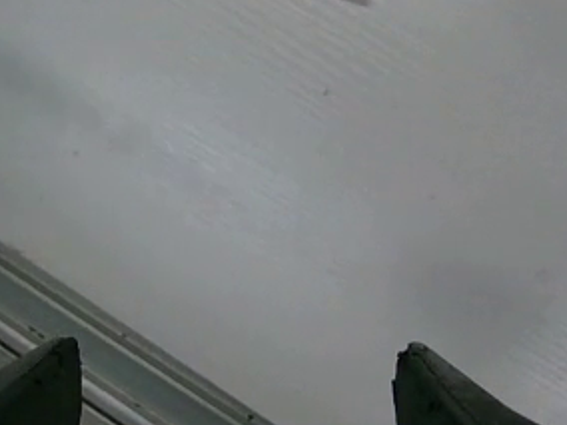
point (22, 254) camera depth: 0.36m
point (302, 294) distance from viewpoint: 0.31m
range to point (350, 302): 0.31m
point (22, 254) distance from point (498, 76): 0.22m
